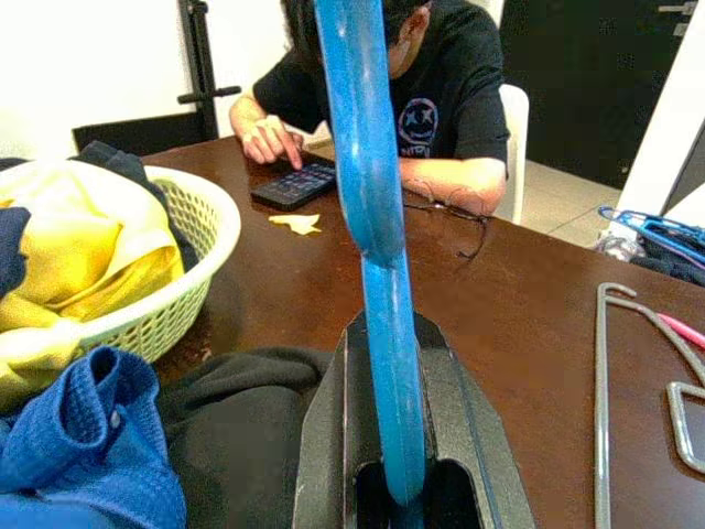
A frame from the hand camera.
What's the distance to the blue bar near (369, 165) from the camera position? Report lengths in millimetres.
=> 58 mm.
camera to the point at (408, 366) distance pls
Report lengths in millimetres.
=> 63 mm.
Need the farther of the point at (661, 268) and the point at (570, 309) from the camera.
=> The point at (661, 268).
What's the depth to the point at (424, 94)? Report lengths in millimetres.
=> 741 mm.
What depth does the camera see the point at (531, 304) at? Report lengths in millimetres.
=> 439 mm.
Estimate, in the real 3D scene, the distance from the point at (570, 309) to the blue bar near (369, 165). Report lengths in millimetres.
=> 439 mm.
